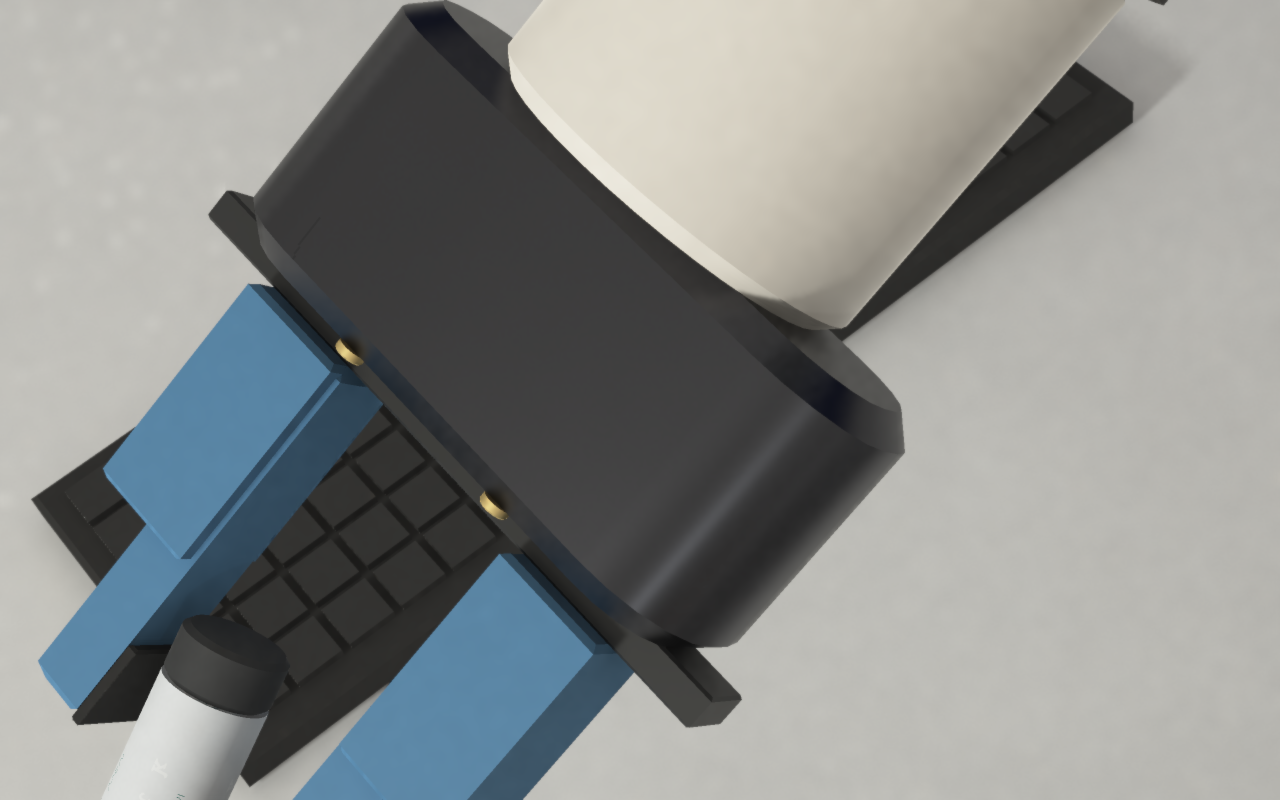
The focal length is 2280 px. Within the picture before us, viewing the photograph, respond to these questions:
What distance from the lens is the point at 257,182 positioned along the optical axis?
0.810 m

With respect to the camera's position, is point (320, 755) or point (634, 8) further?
point (320, 755)

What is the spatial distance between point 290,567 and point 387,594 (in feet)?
0.110

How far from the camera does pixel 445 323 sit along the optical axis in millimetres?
329

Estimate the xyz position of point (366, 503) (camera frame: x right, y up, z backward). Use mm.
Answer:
(-84, -32, -701)

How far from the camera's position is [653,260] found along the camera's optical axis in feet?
1.038

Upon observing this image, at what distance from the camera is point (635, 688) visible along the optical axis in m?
0.668

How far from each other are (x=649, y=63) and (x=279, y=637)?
16.04 inches

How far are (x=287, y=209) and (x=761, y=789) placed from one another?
1.120 feet

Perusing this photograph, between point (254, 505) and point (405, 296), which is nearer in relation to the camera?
point (405, 296)

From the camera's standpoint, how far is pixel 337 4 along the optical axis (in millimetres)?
856

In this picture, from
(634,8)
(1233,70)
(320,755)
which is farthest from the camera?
(1233,70)

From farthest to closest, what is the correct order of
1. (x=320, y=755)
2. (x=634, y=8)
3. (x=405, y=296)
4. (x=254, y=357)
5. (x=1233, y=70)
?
(x=1233, y=70), (x=320, y=755), (x=254, y=357), (x=405, y=296), (x=634, y=8)

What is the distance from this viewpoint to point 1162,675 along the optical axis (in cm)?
64.3

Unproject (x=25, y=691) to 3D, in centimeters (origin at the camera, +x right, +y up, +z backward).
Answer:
(-18.9, -9.0, -70.1)

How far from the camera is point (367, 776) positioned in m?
0.340

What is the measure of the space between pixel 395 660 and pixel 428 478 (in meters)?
0.060

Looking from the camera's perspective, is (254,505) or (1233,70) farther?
(1233,70)

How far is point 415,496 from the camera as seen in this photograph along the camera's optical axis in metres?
0.699

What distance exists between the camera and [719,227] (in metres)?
0.308

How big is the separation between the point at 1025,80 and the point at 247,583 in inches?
16.77

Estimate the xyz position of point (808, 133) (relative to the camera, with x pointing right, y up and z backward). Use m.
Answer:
(0.023, 0.036, -0.304)

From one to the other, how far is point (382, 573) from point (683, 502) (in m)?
0.383
